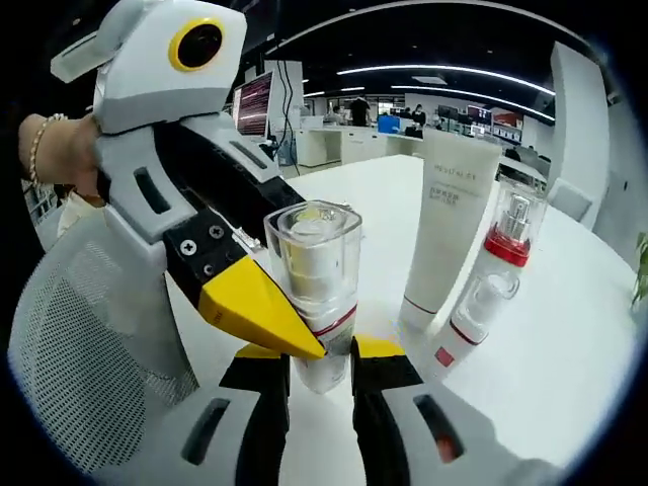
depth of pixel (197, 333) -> 0.20 m.
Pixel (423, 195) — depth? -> 0.15 m.
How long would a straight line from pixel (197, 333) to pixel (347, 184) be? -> 0.54 m.
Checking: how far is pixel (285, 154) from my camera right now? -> 3.76 m.
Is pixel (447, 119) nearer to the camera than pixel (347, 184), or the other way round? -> Pixel (347, 184).
